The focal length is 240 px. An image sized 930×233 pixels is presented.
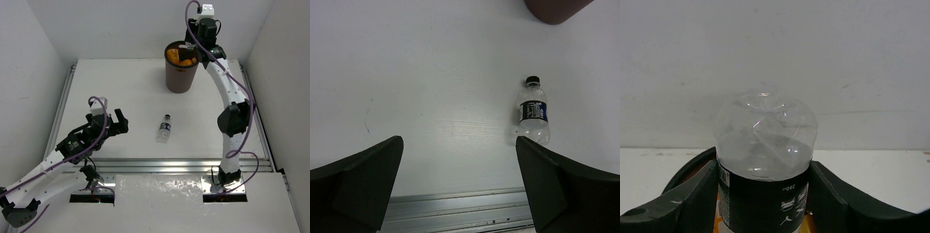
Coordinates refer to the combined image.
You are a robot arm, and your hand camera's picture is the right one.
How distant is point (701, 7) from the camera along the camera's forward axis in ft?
0.999

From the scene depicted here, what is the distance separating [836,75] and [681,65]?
0.804 feet

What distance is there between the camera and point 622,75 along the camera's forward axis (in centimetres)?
39.2

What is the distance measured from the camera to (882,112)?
45.4cm

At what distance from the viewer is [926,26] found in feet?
1.054

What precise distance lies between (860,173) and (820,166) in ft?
1.427

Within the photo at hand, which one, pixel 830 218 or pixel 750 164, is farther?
pixel 750 164

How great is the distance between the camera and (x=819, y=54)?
0.356 m

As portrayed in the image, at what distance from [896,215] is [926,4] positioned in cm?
32.3

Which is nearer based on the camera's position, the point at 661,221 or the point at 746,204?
the point at 661,221

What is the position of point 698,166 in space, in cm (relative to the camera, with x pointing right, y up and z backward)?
(-9.5, -6.1, -29.0)

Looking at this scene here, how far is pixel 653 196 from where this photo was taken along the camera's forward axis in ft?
1.656

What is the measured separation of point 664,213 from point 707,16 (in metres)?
0.296

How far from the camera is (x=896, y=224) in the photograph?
0.152 ft

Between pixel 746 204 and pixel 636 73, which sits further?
pixel 636 73

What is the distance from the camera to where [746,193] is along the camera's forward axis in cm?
12.5

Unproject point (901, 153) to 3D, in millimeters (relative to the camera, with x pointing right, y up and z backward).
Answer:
(288, -85, -551)
